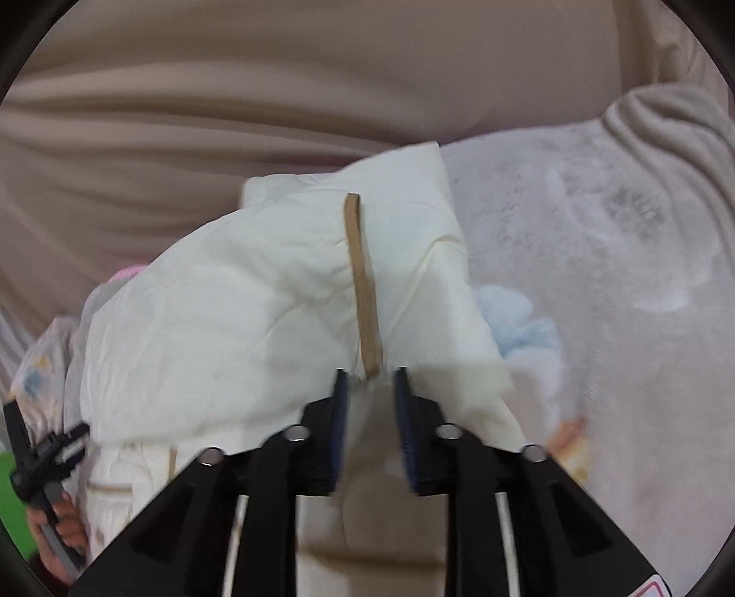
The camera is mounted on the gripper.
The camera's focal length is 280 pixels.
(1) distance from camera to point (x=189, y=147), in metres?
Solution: 0.244 metres
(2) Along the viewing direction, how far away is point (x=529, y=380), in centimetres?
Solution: 13.4 centimetres
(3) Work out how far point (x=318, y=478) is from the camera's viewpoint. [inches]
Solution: 2.5 inches
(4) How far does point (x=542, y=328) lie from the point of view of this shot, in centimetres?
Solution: 14.6 centimetres
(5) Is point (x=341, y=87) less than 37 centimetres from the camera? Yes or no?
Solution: yes
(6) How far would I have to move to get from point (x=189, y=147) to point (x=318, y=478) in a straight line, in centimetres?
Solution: 36.1 centimetres
